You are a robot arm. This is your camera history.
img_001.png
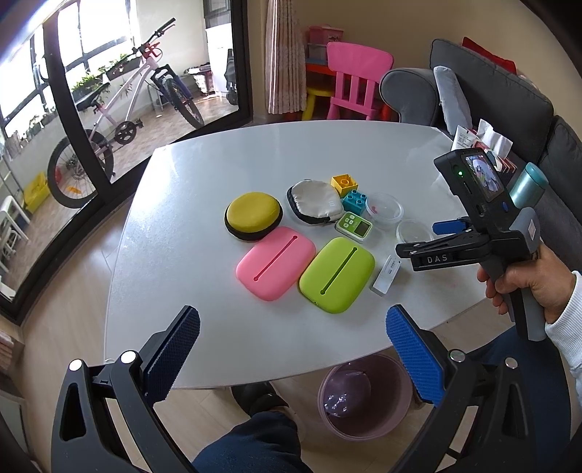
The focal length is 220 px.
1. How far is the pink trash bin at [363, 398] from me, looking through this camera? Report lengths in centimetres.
50.9 cm
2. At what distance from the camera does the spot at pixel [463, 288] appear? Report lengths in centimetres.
25.6 cm
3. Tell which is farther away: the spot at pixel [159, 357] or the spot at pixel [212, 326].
The spot at pixel [212, 326]
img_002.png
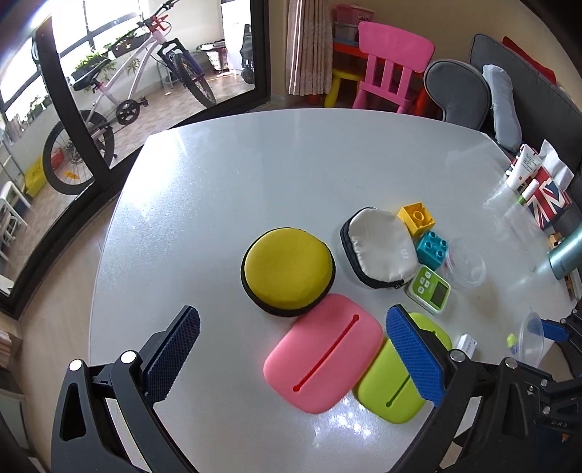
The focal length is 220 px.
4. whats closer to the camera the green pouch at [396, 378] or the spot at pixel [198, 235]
The green pouch at [396, 378]
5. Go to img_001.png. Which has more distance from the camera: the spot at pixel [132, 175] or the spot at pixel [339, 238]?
The spot at pixel [132, 175]
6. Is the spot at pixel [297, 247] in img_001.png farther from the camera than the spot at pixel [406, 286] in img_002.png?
Yes
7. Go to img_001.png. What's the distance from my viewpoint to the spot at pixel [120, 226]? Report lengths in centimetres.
94.4 cm
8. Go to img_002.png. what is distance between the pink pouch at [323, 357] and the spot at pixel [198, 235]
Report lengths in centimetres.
17.4 cm
